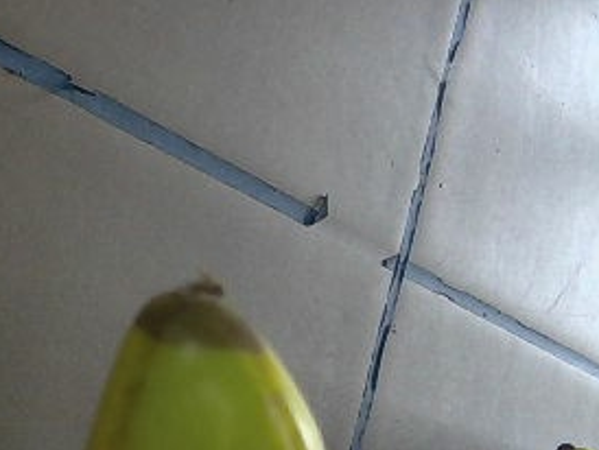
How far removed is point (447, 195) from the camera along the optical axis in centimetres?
64.6

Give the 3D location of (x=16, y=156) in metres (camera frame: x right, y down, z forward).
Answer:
(-0.110, -0.027, 0.386)

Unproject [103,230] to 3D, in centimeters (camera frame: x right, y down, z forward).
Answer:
(-8.2, 0.2, 42.4)

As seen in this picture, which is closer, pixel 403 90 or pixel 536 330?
pixel 403 90

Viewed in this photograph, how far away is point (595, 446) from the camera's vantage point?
869mm

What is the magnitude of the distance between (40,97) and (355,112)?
0.706 ft

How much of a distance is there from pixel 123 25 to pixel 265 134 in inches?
4.17

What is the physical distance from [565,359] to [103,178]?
48.9cm

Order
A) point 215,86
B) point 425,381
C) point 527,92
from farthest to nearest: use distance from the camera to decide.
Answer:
point 527,92
point 425,381
point 215,86

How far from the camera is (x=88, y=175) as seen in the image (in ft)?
1.364

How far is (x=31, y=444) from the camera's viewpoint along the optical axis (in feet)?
1.322

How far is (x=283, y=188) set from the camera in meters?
0.519

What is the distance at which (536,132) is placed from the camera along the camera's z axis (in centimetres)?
73.4

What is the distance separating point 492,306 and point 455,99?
5.85 inches

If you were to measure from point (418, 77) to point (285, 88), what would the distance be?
12.3 centimetres

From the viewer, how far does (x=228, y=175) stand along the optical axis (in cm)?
48.5

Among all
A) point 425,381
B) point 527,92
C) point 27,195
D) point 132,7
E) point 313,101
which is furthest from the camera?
point 527,92

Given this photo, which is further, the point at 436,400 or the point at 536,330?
the point at 536,330

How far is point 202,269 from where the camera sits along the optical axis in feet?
1.563

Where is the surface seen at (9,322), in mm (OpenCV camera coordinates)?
(-114, 38, 389)

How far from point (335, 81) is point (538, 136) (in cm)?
24.0

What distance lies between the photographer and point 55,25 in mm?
396

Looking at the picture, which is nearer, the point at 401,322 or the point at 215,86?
the point at 215,86
